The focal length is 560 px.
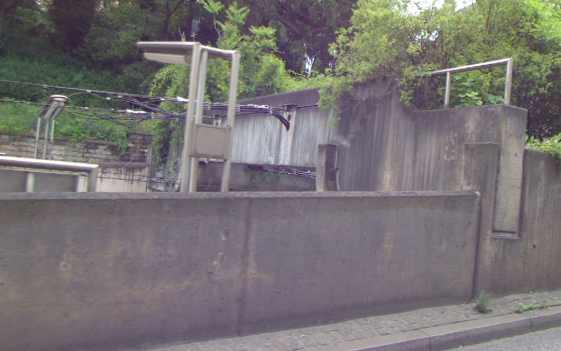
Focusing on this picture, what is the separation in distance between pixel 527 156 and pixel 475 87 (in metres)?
1.36

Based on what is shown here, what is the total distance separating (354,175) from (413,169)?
1.09 m

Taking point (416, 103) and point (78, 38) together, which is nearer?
point (416, 103)

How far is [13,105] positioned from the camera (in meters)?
23.0

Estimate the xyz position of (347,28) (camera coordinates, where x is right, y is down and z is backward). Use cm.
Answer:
(90, -189, -743)

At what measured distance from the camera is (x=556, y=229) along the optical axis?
20.2 ft

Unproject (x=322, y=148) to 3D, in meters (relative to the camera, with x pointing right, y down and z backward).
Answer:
(0.61, -0.38, -8.10)

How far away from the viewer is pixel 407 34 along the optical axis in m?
7.41

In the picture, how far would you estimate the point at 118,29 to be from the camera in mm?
25656

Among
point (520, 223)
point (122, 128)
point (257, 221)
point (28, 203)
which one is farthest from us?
point (122, 128)

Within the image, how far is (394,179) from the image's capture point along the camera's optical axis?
6930mm

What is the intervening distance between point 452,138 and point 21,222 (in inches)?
172

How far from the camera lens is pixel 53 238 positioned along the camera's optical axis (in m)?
3.60

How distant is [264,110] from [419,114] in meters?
3.87

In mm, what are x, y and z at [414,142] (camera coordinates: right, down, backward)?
(1609, -376, -6669)

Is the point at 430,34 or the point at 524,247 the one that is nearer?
the point at 524,247

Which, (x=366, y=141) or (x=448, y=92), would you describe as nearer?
(x=448, y=92)

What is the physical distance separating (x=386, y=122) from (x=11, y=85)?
74.9 ft

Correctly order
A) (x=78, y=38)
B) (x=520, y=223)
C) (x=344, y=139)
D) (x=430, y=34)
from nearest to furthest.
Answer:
1. (x=520, y=223)
2. (x=430, y=34)
3. (x=344, y=139)
4. (x=78, y=38)

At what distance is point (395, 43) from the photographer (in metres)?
7.39

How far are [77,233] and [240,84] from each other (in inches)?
418

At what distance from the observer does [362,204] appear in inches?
193

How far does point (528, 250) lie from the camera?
5.91 meters
